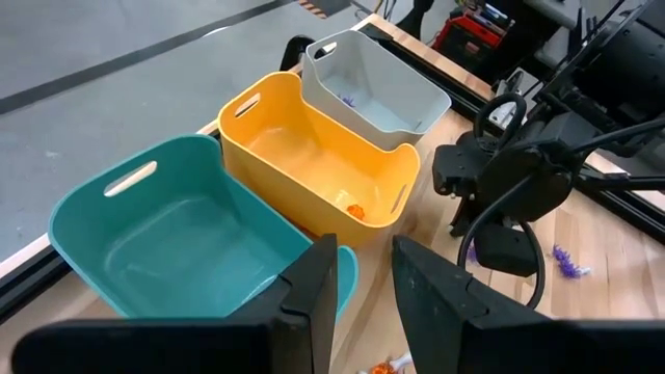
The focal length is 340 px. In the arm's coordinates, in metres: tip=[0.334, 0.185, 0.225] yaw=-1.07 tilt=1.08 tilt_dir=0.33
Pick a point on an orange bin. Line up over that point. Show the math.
Orange bin: at (336, 183)
Going straight down, the gripper lands: below the picture
Offset right in the picture ≈ 0.058 m
Offset up in the picture ≈ 0.225 m
Picture right, in the arm's axes = (cos(yaw), sin(yaw)) = (cos(-1.07), sin(-1.07)) = (0.480, -0.877)
Picture up, in the arm's axes = (-sin(yaw), cos(yaw)) = (0.877, 0.480)
Move = offset right × picture right + offset up × picture up = 0.058 × (0.480, -0.877) + 0.225 × (0.877, 0.480) = (0.225, 0.057) m
Goal = tip + move = (0.334, 0.185) + (0.225, 0.057) = (0.559, 0.242) m
Distance to move = √(0.225² + 0.057²) = 0.232 m
Lined up to begin with (within 0.02 m)? 0.232 ≥ 0.02, so no
